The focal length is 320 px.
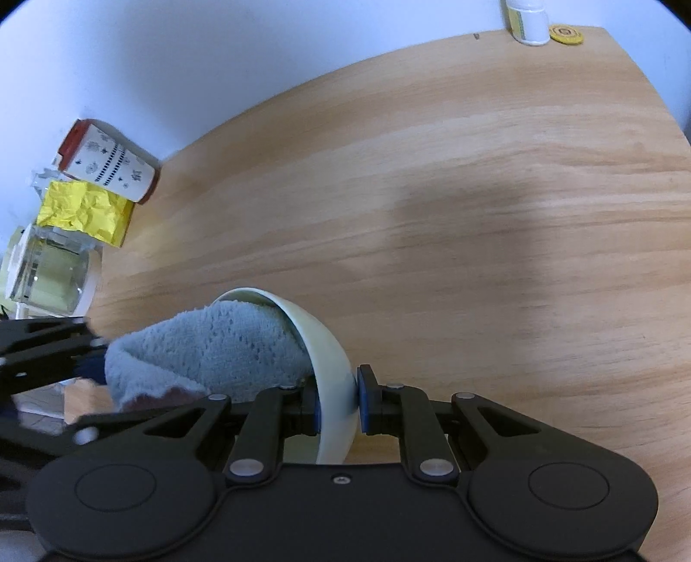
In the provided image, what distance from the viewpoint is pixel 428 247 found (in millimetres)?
207

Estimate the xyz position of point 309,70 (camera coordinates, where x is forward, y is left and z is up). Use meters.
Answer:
(0.301, 0.044, 0.268)

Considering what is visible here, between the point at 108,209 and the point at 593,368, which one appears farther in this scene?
the point at 108,209

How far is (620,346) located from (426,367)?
0.124 metres

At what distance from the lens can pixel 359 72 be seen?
28.2 cm

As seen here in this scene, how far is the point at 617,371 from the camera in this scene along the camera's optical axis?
0.131 m

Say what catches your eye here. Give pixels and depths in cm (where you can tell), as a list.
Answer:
- cloth (207, 350)
- yellow crumpled packet (84, 212): 38.7 cm
- patterned canister (108, 167): 34.4 cm
- wooden table (475, 195): 19.8 cm
- pale green bowl (328, 368): 11.4 cm
- glass jug (48, 277)

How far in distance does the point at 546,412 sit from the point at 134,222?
590 millimetres

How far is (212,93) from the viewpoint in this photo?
323mm

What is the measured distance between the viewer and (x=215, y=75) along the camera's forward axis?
293mm

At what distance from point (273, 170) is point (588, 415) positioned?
333 millimetres

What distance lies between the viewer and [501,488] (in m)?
0.047

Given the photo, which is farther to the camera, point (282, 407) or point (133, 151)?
point (133, 151)

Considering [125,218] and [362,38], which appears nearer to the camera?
[362,38]

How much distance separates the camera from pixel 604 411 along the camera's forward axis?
0.130 m

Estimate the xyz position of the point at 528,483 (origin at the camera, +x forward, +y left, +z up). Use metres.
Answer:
(0.047, -0.035, -0.035)

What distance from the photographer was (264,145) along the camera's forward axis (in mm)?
319

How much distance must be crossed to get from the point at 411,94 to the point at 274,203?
164 mm
